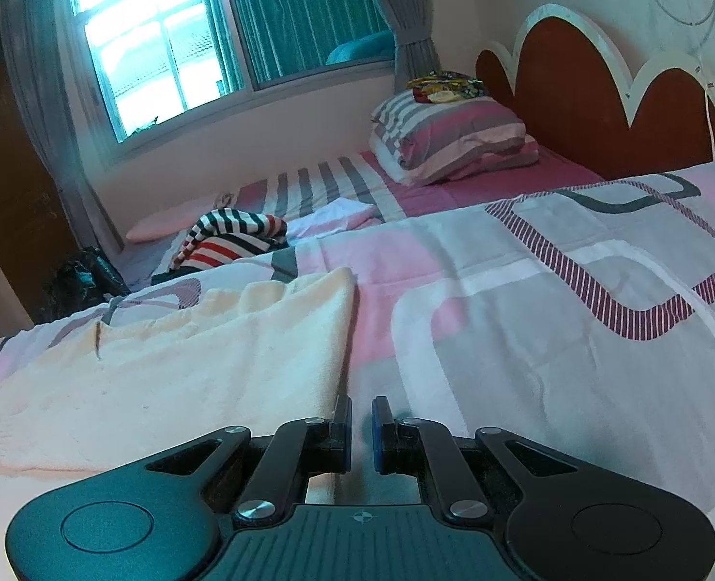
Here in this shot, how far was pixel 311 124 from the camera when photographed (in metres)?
1.65

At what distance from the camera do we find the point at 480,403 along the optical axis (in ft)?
0.59

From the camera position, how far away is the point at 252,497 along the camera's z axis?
5.7 centimetres

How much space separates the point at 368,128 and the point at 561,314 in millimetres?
1692

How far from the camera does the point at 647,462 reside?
122mm

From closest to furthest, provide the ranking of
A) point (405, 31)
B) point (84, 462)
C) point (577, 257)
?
1. point (84, 462)
2. point (577, 257)
3. point (405, 31)

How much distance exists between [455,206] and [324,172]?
763mm

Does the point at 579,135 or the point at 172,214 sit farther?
the point at 172,214

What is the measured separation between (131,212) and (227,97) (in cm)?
79.6

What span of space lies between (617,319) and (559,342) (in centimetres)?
5.4

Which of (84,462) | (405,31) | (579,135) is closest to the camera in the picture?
(84,462)

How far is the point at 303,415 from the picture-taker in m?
0.19

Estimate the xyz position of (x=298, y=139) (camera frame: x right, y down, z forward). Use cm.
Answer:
(-29.2, -75.5, 167.8)

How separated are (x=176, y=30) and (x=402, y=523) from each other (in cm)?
219.6

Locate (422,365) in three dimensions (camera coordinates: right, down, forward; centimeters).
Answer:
(3.9, 4.4, 21.1)

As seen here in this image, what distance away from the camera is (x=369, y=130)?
1.70 metres

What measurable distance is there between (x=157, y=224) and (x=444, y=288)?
1.63 metres

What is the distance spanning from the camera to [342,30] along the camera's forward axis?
1591 millimetres

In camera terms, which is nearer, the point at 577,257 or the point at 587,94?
the point at 577,257

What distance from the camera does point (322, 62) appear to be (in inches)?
65.67

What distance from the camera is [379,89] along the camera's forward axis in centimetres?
161.4

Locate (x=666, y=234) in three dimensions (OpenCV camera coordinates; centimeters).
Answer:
(31.5, -6.6, 26.7)

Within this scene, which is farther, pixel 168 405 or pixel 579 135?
pixel 579 135
